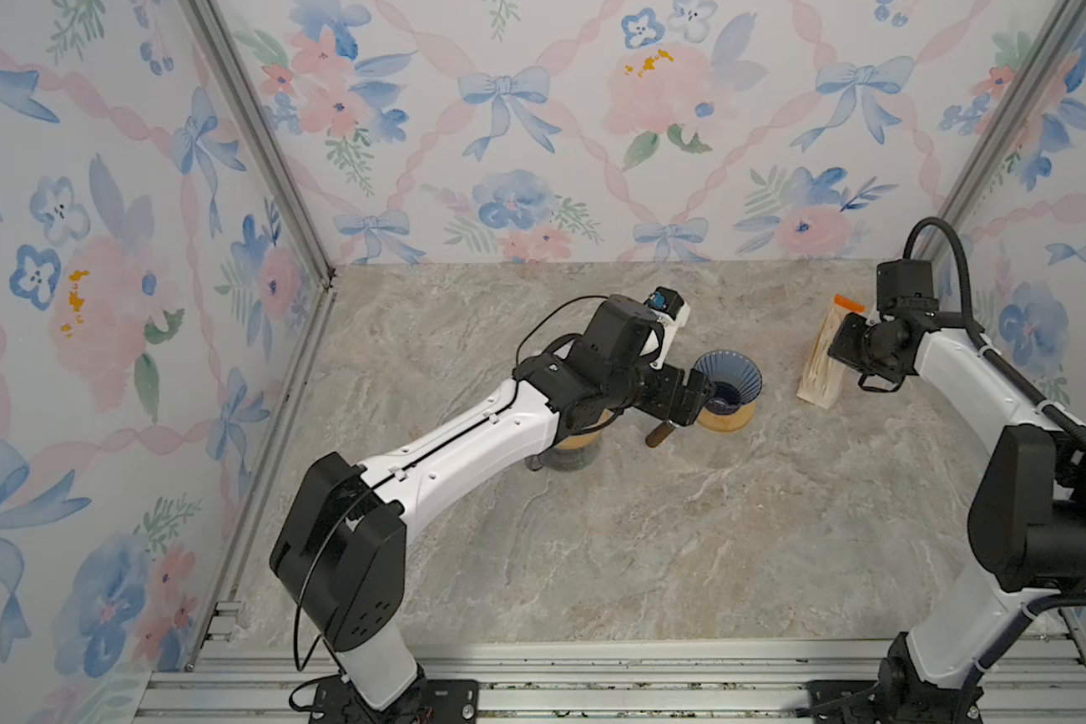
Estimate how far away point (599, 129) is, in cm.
103.9
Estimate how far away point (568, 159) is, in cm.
107.6
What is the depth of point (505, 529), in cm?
90.6
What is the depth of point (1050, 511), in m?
0.490
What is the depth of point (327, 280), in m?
1.241
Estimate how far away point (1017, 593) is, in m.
0.529
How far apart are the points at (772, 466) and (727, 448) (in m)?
0.073
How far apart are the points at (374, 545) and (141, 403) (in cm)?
50.0
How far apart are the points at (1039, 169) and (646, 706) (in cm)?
96.1
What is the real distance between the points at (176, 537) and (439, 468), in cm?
55.7
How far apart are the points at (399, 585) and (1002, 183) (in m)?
1.103
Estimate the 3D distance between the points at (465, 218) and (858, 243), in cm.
76.6
